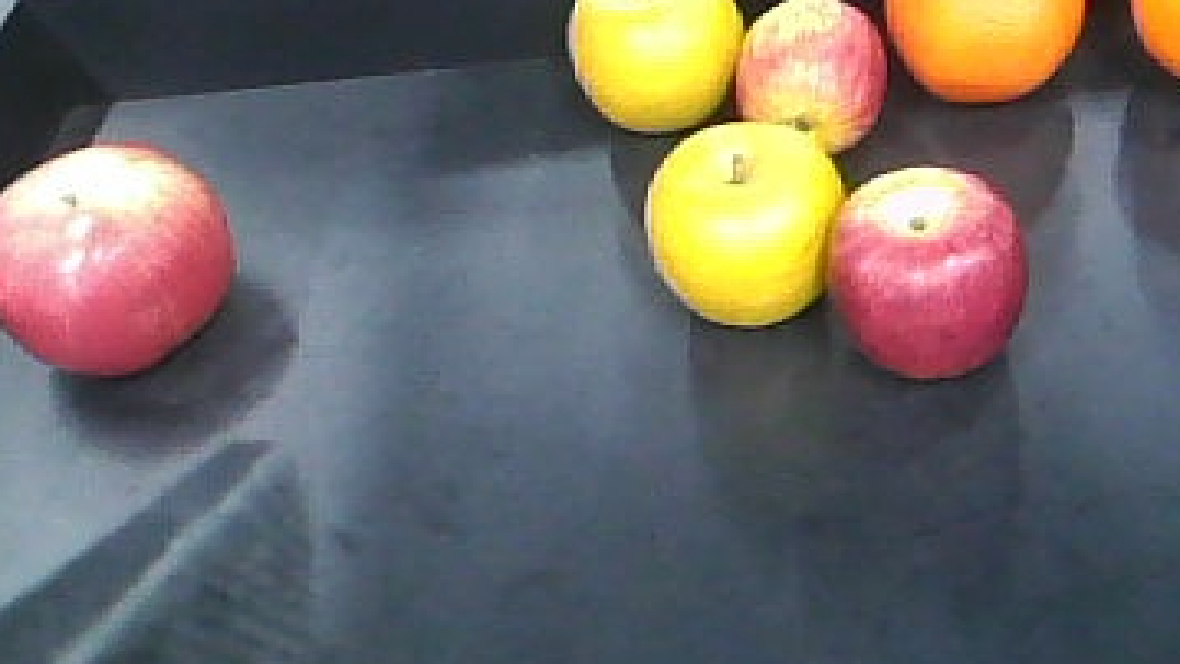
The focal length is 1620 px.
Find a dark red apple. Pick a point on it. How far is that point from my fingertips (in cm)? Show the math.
Where the fingertips would meet: pixel (825, 541), depth ≈ 12.0 cm
Dark red apple: pixel (106, 248), depth ≈ 62.8 cm
Forward = object depth - fingertip depth = 62.8 - 12.0 = 50.8 cm
Right of the fingertips ≈ -27.5 cm
Down from the fingertips ≈ 1.3 cm
Total distance = √(forward² + right² + down²) = √(50.8² + (-27.5)² + 1.3²) = 57.8 cm
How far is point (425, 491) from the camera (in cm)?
60.7
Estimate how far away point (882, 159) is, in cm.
73.2
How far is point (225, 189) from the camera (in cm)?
76.0
